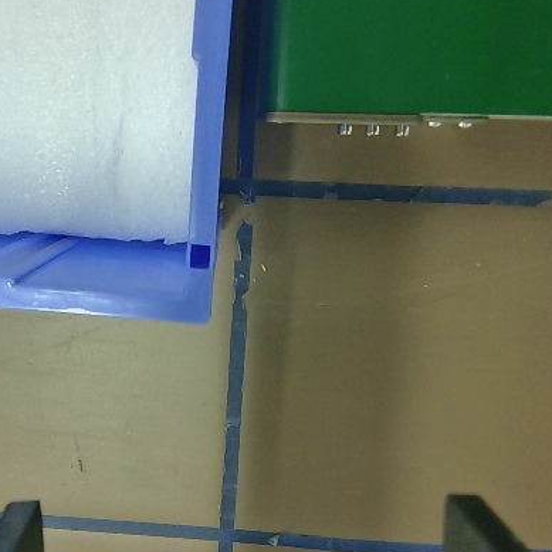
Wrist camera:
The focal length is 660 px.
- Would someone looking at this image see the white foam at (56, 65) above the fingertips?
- yes
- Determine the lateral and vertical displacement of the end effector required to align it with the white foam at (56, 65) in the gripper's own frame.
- left: 8.9 centimetres, up: 15.6 centimetres
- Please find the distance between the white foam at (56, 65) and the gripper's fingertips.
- 29.8 centimetres
